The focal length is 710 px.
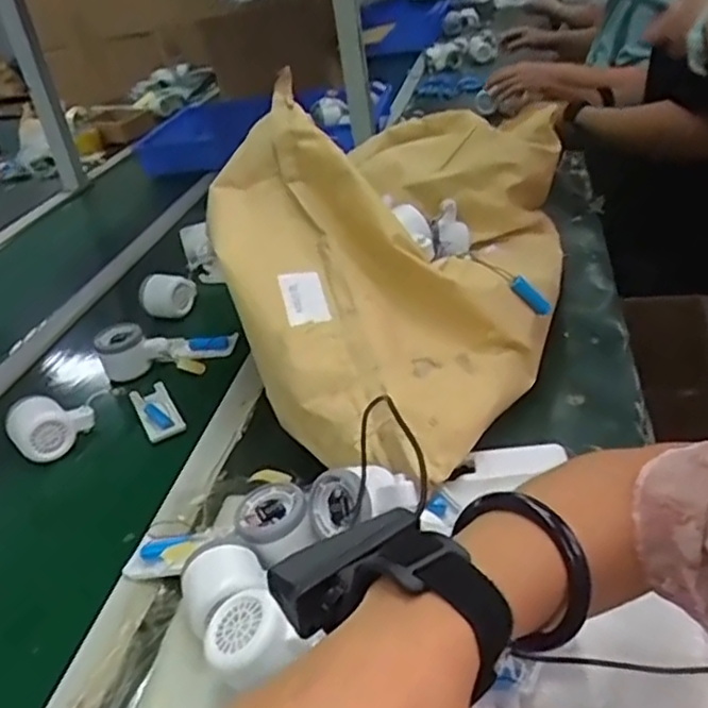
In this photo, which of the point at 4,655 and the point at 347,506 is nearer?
the point at 347,506

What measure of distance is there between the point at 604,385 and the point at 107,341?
569 millimetres

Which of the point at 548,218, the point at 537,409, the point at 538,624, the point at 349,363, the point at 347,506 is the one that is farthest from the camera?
the point at 548,218

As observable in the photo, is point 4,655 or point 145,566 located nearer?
point 145,566

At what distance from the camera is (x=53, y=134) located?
5.000 feet

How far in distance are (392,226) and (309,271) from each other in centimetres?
9.0

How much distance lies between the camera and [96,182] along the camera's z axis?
1610mm

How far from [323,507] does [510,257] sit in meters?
0.506

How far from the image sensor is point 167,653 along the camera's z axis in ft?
1.690

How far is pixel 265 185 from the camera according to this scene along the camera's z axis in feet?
2.396

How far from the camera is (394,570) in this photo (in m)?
0.273

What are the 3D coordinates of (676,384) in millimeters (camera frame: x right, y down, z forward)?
(550, 52, 1214)

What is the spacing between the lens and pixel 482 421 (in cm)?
67.0

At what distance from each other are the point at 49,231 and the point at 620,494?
1.567 metres

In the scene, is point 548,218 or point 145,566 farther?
point 548,218

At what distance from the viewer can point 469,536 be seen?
1.085 feet

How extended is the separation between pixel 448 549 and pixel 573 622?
0.251 feet

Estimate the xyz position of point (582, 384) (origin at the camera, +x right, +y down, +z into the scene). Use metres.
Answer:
(0.235, 0.031, 0.732)

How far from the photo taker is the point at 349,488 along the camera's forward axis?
21.24 inches

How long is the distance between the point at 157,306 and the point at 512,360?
51.0 centimetres

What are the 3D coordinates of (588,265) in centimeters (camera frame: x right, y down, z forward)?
(30.0, -11.4, 91.2)

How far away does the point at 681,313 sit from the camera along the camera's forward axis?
1105 mm

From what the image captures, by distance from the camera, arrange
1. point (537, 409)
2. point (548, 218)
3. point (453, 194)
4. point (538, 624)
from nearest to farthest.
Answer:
point (538, 624), point (537, 409), point (453, 194), point (548, 218)
